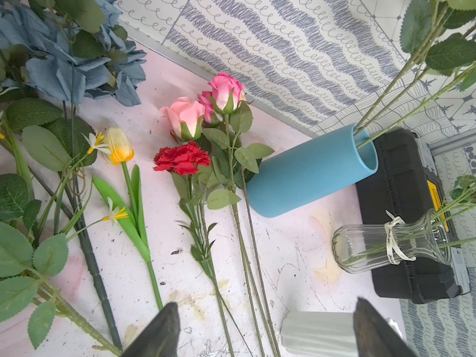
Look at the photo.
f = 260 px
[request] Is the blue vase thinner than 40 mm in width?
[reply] No.
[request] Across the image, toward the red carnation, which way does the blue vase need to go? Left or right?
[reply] left
